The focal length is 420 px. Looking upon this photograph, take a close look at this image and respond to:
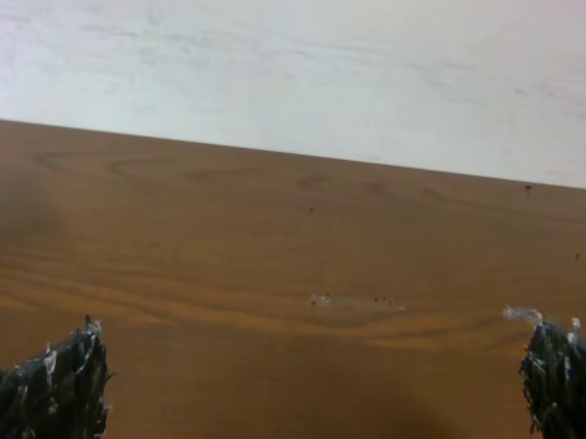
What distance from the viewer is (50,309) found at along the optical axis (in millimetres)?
317

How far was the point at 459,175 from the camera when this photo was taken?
61.1cm

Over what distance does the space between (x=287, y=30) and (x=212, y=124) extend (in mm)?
161

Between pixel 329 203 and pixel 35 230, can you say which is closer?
pixel 35 230

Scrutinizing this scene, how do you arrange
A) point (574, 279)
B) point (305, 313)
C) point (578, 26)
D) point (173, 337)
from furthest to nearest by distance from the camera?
point (578, 26) → point (574, 279) → point (305, 313) → point (173, 337)

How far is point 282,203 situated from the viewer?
1.599 feet

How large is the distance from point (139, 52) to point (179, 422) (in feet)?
1.510

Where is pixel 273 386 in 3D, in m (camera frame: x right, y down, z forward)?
(-0.012, 0.110, 0.280)

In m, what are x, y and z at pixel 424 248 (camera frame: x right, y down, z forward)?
(0.139, 0.031, 0.440)

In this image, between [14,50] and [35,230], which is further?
[14,50]

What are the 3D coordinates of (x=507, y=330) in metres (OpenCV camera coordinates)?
(0.180, 0.093, 0.348)

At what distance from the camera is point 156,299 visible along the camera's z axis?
0.337 m

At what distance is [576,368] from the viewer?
72mm

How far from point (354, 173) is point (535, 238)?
9.33 inches

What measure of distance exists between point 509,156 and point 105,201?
21.09 inches

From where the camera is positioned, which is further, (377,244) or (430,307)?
(377,244)

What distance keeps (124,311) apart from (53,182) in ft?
0.753

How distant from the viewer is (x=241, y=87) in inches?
22.00

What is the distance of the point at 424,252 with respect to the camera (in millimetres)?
433

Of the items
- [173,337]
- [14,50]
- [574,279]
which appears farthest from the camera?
[14,50]

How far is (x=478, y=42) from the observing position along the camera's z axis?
20.47 inches

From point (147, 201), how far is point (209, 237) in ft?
0.310

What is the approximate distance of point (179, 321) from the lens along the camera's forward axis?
0.320 metres
